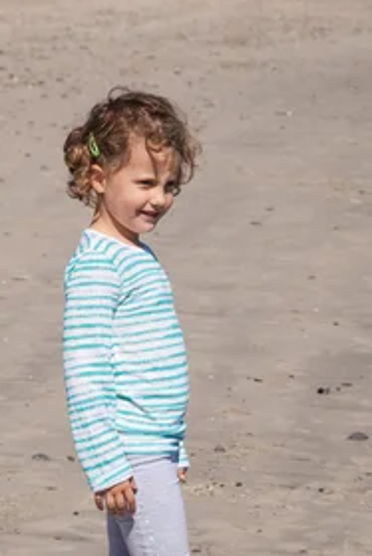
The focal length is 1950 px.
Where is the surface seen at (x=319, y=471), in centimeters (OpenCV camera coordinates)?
(52, 76, 759)

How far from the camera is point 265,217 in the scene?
13.3 meters

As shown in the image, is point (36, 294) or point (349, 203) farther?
point (349, 203)

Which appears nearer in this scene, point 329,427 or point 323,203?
point 329,427

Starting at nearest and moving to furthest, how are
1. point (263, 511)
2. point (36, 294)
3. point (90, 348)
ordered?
point (90, 348)
point (263, 511)
point (36, 294)

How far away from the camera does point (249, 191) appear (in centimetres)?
1433

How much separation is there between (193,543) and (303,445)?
143cm

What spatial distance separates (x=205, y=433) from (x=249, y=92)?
42.0 ft

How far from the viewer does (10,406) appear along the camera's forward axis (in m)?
8.40

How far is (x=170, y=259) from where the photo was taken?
1194 centimetres

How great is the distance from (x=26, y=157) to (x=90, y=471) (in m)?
11.1

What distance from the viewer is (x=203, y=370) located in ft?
30.1

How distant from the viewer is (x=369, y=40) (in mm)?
27318

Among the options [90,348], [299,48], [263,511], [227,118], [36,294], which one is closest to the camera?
[90,348]

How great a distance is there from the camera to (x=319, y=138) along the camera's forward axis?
17.2 m

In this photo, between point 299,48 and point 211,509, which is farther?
point 299,48

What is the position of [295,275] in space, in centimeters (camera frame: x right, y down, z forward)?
(64, -2, 1149)

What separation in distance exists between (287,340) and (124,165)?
208 inches

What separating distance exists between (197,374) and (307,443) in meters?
1.21

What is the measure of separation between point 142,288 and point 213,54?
803 inches

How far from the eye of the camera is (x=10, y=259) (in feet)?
38.3

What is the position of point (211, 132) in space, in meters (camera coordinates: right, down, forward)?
(0.23, -1.30, 17.41)

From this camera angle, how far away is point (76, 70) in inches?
885
